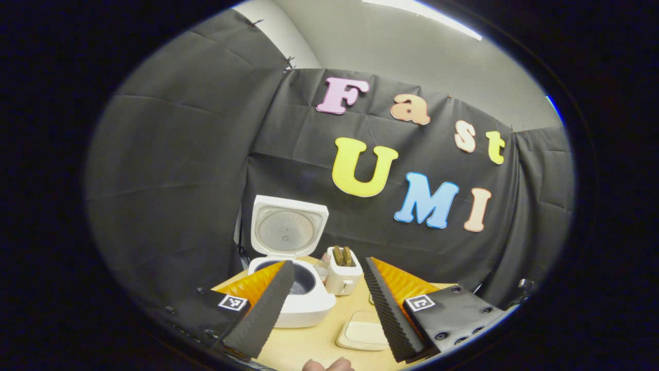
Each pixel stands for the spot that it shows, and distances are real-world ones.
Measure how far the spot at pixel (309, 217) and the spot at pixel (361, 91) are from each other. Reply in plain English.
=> Taking depth into account, the spot at pixel (309, 217) and the spot at pixel (361, 91) are 931 mm apart.
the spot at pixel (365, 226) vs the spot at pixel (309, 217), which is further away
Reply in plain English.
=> For the spot at pixel (365, 226) versus the spot at pixel (309, 217), the deeper object is the spot at pixel (365, 226).
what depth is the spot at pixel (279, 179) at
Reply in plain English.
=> In camera coordinates, the spot at pixel (279, 179) has a depth of 953 mm.
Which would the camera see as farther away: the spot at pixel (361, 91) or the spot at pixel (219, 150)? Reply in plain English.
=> Between the spot at pixel (361, 91) and the spot at pixel (219, 150), the one lying at greater depth is the spot at pixel (361, 91).
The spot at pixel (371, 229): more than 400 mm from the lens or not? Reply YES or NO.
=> YES.
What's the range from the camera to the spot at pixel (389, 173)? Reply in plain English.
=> The z-distance from the camera to the spot at pixel (389, 173) is 856 mm.
